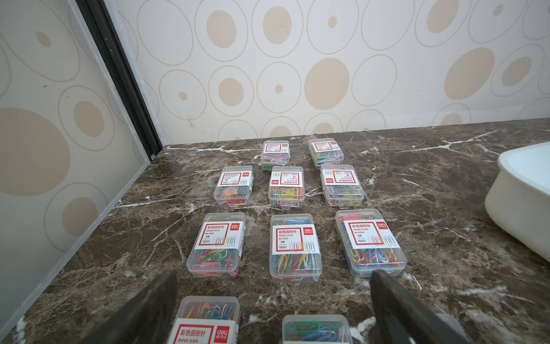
> How far off is the label at pixel 369,233 from whoever took this picture, in inches? Number only.
8.1
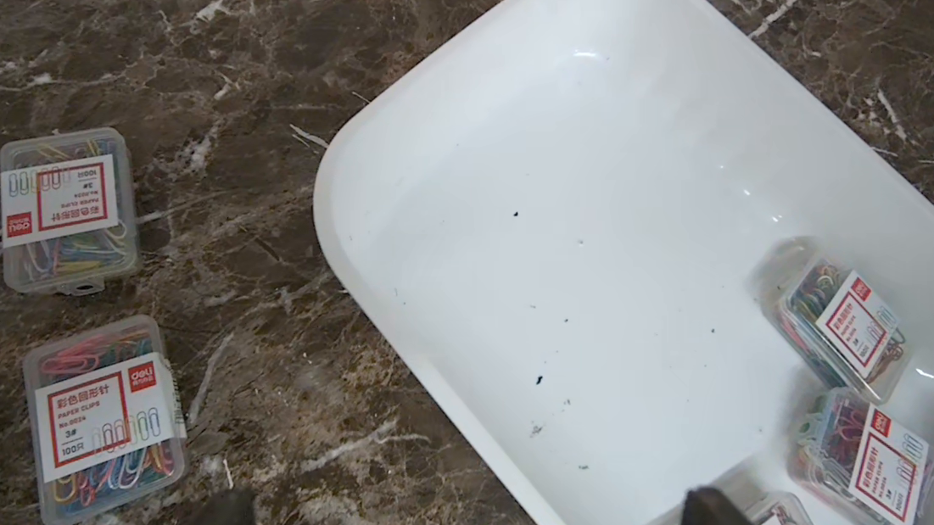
> How far off is the large shallow white plastic tray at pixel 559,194 from whoever took this picture, in inches? Number only.
13.2
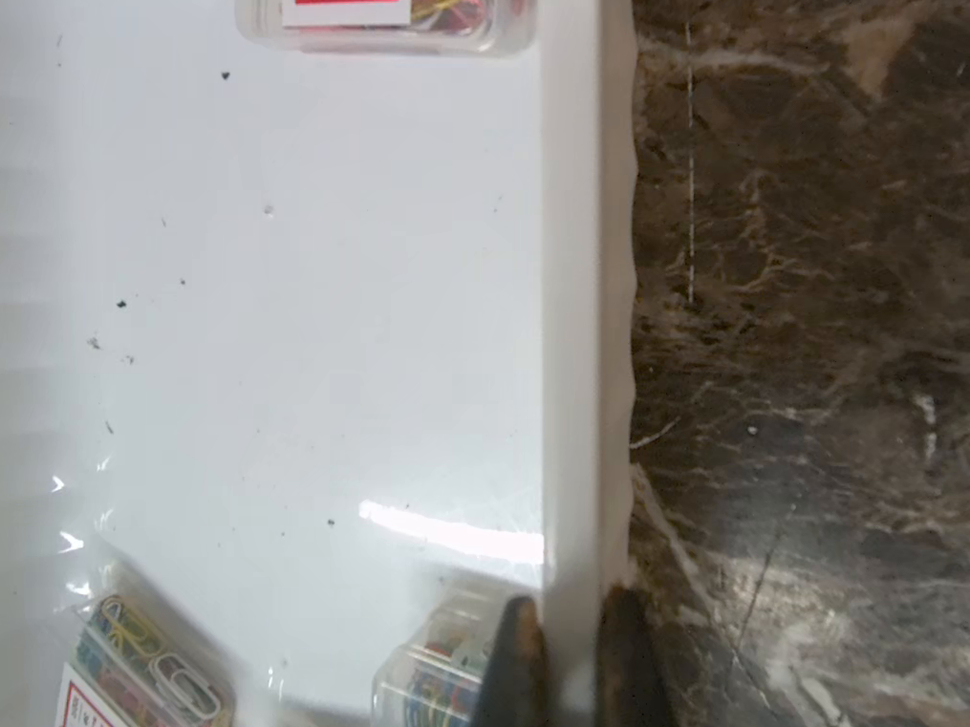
> How far off is the large shallow white plastic tray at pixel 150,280 from whoever took this picture, in inches? Number only.
7.3
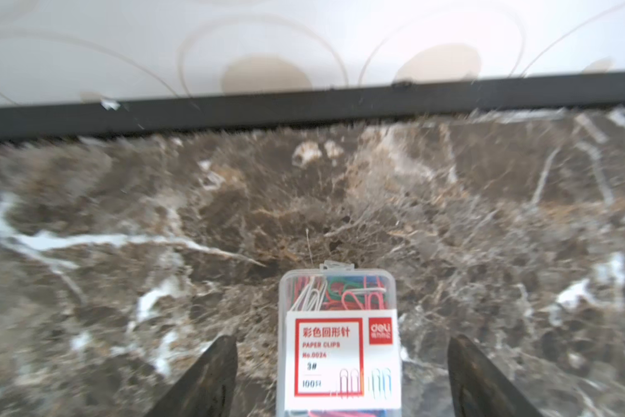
> How far off is the label at pixel 343,373 from whoever took this picture, in inches? Number only.
4.6
